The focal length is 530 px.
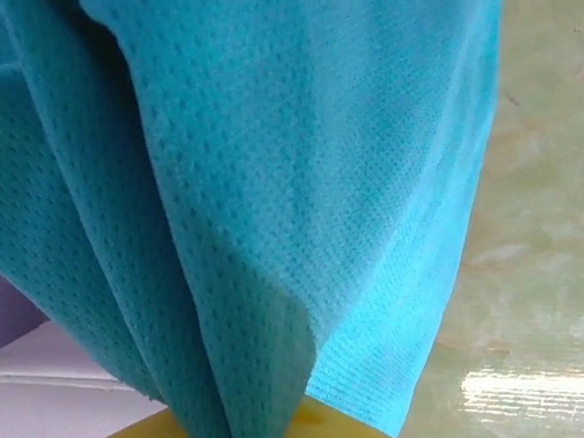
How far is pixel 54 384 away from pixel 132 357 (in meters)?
0.271

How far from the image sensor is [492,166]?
31.5 cm

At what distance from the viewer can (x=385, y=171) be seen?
0.095 meters

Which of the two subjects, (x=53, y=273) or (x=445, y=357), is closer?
(x=53, y=273)

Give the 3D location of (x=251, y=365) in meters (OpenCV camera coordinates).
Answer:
(-0.005, 0.018, 0.067)

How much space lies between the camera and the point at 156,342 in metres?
0.068

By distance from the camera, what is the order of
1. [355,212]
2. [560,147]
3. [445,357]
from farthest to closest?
[445,357], [560,147], [355,212]

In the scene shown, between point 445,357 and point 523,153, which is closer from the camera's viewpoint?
point 523,153

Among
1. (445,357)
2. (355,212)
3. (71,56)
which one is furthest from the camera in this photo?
(445,357)

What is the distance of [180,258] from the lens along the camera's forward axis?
0.207 feet

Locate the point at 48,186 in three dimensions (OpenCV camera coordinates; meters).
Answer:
(-0.033, -0.004, 0.069)

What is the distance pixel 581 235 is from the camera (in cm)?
31.2

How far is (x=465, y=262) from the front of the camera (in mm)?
329

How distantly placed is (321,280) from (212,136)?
2.8cm

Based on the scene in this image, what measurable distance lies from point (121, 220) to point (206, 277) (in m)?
0.013

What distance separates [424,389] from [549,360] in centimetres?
7.5

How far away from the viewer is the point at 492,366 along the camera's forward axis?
337 mm

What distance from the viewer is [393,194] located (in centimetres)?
9.7

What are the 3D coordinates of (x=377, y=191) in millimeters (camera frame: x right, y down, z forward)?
(14, -5, 93)

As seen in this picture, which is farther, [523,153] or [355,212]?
[523,153]

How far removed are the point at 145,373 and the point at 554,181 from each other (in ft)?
0.956

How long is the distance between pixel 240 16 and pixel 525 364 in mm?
323

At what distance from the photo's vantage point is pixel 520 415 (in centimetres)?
33.9
